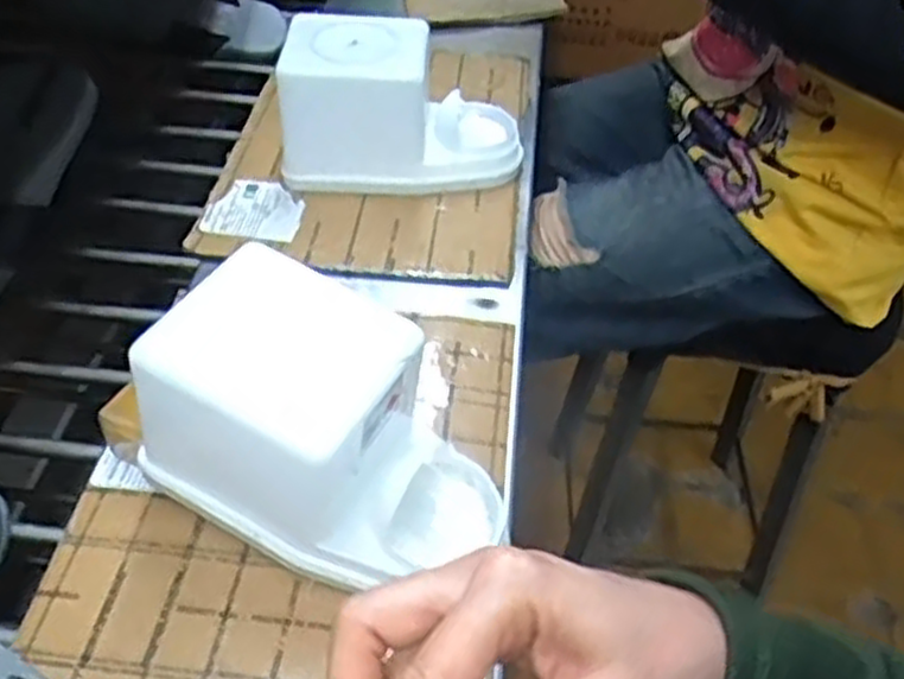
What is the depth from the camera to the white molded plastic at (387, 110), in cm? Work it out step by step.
Edge pixels: (280, 122), (517, 124)
Physical size across the line of sight ≈ 18.9 cm
Apparent size = sqrt((517 - 280)^2 + (124 - 122)^2) = 237 px
Focal length ≈ 890 px
Depth = focal length * physical size / apparent size = 890 * 18.9 / 237 = 71.0 cm
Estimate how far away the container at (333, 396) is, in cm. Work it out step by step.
Edge pixels: (149, 327), (503, 537)
Physical size across the line of sight ≈ 20.6 cm
Apparent size = sqrt((503 - 149)^2 + (537 - 327)^2) = 412 px
Depth = focal length * physical size / apparent size = 890 * 20.6 / 412 = 44.5 cm
